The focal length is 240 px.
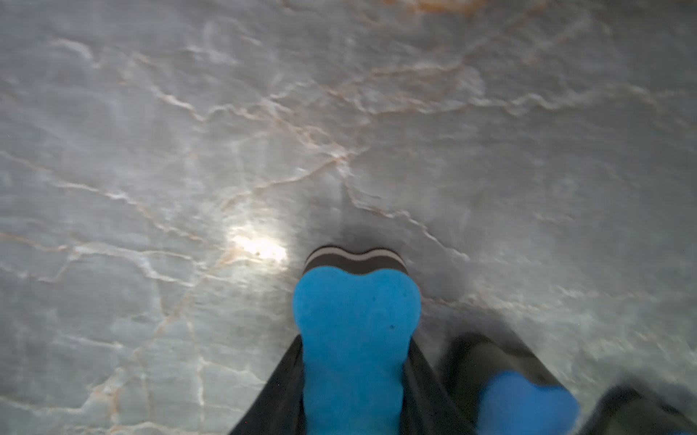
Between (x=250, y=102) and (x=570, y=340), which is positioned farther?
(x=570, y=340)

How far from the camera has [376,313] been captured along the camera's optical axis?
73 millimetres

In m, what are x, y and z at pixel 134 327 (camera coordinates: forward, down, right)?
(0.095, 0.043, -0.084)

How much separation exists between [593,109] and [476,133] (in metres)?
0.039

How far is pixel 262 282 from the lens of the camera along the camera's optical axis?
92mm

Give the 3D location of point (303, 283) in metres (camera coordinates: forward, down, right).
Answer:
(0.073, 0.020, -0.014)

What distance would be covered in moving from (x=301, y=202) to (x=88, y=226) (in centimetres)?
7.6

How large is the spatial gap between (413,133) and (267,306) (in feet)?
0.261

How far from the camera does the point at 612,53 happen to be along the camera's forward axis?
0.250ft

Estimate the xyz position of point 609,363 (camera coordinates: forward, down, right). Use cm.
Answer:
(10.2, 6.0, 10.9)

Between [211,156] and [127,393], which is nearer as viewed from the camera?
[211,156]

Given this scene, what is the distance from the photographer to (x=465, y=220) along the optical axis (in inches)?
3.45

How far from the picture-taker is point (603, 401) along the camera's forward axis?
0.350ft

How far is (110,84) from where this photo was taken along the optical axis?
0.251 ft

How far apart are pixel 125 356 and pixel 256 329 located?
0.055m

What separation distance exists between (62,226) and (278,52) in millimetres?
95

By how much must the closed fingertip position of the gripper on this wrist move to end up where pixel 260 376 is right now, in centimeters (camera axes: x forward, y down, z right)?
(0.6, 1.3, -3.8)

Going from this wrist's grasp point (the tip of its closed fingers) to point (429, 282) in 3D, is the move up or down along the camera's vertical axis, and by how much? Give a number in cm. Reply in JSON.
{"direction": "up", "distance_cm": 2.6}

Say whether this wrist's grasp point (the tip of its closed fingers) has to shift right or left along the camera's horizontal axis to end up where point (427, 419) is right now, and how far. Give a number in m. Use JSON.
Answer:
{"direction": "right", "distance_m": 0.019}

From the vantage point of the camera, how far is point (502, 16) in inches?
2.89

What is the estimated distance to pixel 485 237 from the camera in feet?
0.293

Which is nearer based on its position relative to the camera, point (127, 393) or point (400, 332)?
point (400, 332)

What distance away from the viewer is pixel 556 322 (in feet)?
0.319

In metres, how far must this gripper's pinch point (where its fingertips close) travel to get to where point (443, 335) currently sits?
0.037
